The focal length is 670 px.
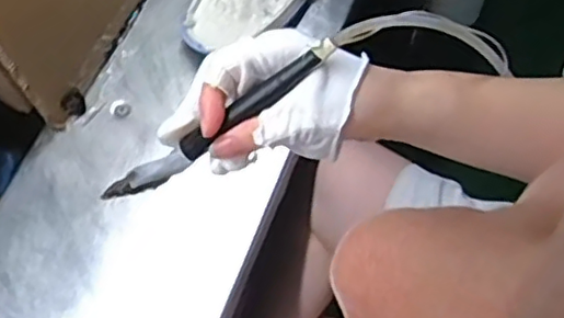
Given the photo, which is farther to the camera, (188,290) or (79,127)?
(79,127)

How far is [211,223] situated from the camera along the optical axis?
0.619m

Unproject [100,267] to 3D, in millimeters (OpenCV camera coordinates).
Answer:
(-163, 97, 619)

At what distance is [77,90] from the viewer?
67.2 cm

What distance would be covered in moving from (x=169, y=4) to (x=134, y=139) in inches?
6.44

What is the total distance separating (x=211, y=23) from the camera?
70.8 cm

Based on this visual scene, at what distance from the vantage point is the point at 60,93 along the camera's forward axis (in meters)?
0.652

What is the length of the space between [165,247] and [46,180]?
0.138 meters

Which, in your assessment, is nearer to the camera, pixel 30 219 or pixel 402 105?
pixel 402 105

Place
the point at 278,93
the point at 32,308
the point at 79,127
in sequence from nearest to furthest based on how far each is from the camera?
the point at 278,93 → the point at 32,308 → the point at 79,127

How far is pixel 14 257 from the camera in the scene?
62.7 cm

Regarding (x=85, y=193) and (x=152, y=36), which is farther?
(x=152, y=36)

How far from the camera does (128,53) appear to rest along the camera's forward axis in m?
0.719

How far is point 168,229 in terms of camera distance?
620 mm

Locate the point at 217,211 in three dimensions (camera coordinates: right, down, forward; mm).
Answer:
(-58, 47, 620)

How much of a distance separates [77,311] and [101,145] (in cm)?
16.3

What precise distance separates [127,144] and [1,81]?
0.129 meters

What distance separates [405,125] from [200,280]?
292mm

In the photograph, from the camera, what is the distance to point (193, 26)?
70.9 centimetres

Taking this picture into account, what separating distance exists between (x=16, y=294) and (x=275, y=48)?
36.7 centimetres

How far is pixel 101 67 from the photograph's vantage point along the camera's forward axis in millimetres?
700

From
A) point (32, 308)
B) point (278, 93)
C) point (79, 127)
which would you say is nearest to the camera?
point (278, 93)

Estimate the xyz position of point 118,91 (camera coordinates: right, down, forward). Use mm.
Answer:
(-167, -70, 701)
